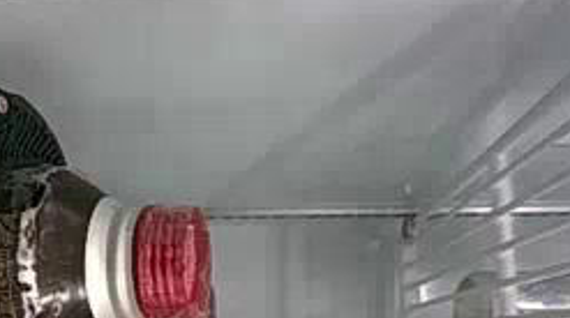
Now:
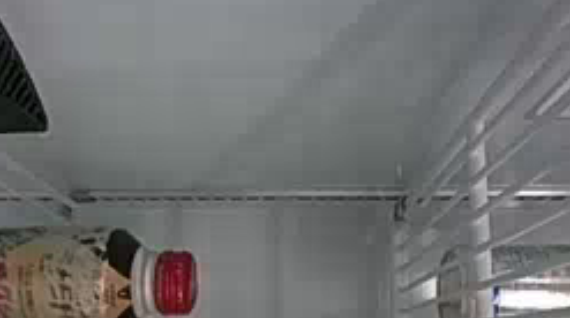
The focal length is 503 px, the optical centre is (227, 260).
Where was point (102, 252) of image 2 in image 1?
hidden
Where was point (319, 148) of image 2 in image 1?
[333, 172]
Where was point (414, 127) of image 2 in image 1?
[431, 154]
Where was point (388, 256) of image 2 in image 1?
[397, 274]
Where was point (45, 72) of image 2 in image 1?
[64, 107]
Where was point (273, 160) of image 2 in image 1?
[286, 182]
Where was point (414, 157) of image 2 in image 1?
[427, 180]
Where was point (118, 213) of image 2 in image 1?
hidden
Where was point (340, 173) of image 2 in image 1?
[351, 194]
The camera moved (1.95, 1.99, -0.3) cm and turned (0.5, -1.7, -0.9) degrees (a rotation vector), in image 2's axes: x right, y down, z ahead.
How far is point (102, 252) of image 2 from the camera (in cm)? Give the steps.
Same point in image 1: hidden, so can't triangulate
Depth by eye ≈ 27.3 cm
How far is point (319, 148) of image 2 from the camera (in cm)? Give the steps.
Same point in image 1: (333, 172)
Lens distortion: small
With the camera's turn undone = (333, 172) rotated by (-0.5, 1.7, 0.9) degrees = (350, 178)
Disparity in x = 350 - 319 = 31 px
Pixels from centre = 350 - 227 = 123 px
Depth = (focal length × move right - pixels from centre × move ahead) / disparity = (503 × 1.95 - 123 × (-0.3)) / 31 = (980.85 - (-36.9)) / 31 = 1017.75 / 31 = 32.8 cm
